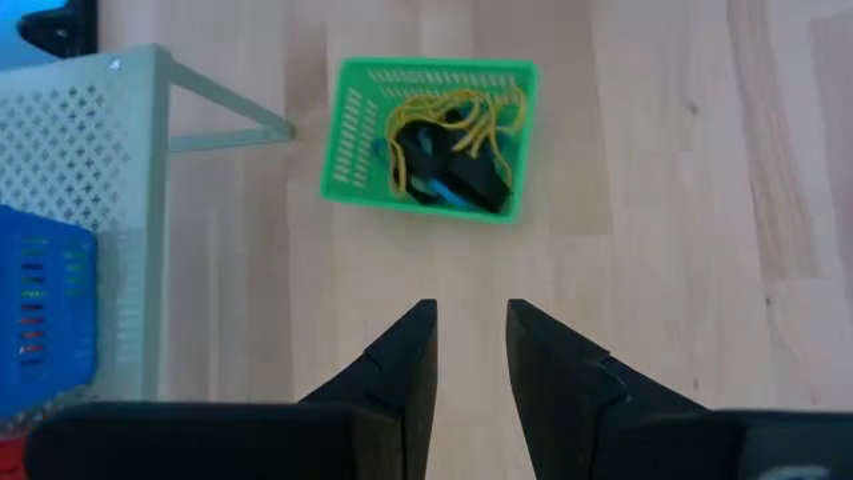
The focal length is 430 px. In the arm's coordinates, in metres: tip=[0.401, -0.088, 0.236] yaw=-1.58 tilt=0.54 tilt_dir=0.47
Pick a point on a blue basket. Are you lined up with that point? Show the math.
Blue basket: at (48, 248)
Where the gripper would land: (526, 306)
Error right in the image ≈ -0.243 m
Error up in the image ≈ 0.032 m
Image right, in the arm's axes = (cos(yaw), sin(yaw)) = (cos(-1.58), sin(-1.58)) = (-0.009, -1.000)
Image up, in the arm's axes = (-sin(yaw), cos(yaw)) = (1.000, -0.009)
Move = error right × image right + error up × image up = -0.243 × (-0.009, -1.000) + 0.032 × (1.000, -0.009) = (0.034, 0.243) m
Goal = tip + move = (0.401, -0.088) + (0.034, 0.243) = (0.435, 0.155) m
Length of the move = √(0.034² + 0.243²) = 0.245 m
Lined up (within 0.02 m)? 0.245 ≥ 0.02, so no
